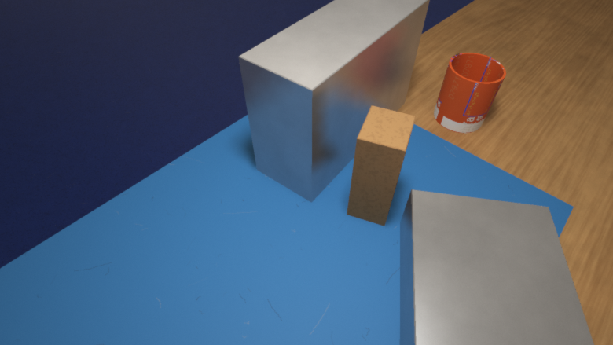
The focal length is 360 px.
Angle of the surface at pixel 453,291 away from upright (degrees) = 90
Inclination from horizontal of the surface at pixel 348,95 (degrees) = 90
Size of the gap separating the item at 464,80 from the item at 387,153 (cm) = 14.7
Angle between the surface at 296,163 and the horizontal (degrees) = 90
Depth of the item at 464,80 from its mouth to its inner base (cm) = 7.4
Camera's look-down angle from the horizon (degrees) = 48
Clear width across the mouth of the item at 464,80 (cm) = 6.6
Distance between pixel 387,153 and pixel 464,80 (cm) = 20.2
